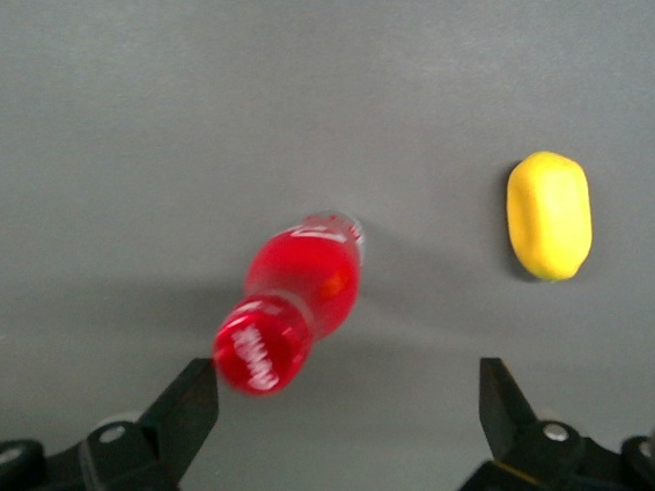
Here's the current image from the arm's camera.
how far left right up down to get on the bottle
22 millimetres left; 22 millimetres up
